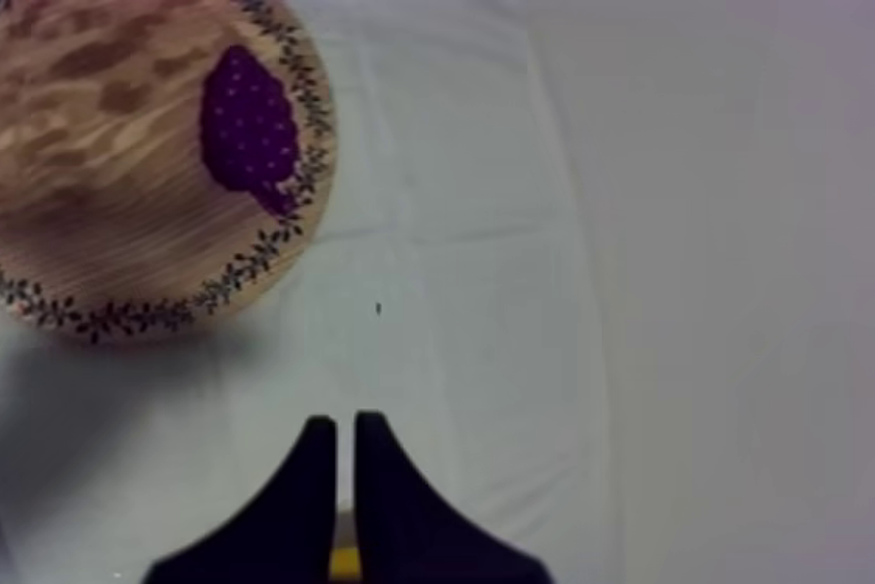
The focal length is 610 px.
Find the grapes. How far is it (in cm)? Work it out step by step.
Position in the image: (253, 131)
Endpoints: (200, 130), (297, 130)
Size in pixels = 297 − 200 = 97 px
Actual size ≈ 6.4 cm
Distance = focal length × actual size / size in pixels = 610 × 6.4 / 97 = 40.2 cm
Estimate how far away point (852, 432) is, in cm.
38.4
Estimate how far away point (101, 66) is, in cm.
36.3
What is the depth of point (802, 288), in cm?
41.5
